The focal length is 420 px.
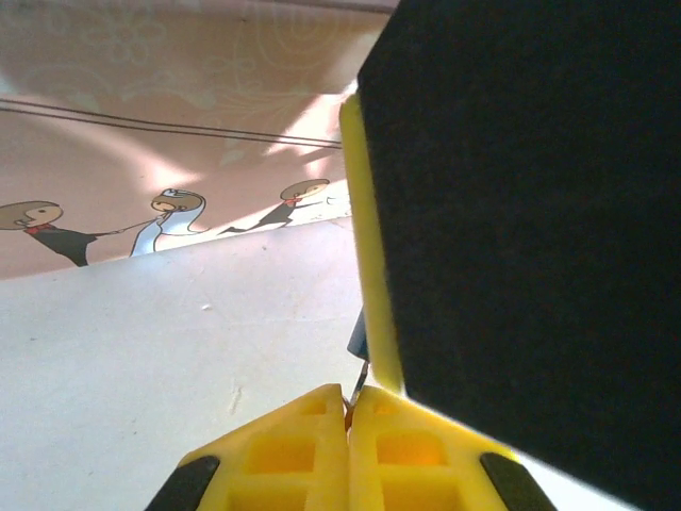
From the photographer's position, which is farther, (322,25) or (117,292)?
(117,292)

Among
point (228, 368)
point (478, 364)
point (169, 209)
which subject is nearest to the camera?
point (478, 364)

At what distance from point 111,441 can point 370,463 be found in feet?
0.243

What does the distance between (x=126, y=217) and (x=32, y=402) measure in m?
0.050

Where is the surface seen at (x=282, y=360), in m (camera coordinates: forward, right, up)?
(0.126, -0.018, -0.032)

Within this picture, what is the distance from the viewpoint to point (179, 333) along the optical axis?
0.116 metres

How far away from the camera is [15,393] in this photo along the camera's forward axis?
0.097 metres

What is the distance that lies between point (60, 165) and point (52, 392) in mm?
61

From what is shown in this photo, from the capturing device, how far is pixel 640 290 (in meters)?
0.025

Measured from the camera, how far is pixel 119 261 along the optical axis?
0.381ft

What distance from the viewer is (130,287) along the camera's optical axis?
0.115 meters

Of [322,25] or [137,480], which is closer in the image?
[322,25]

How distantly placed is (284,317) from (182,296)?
3.1cm

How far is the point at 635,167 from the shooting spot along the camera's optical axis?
0.025 metres

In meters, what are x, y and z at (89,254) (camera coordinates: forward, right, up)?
(0.107, -0.065, 0.000)

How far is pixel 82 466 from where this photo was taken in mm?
97

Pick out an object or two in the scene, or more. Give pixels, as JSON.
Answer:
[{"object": "key", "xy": [363, 375]}, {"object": "padlock", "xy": [359, 336]}]

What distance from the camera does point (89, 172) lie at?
2.89 inches
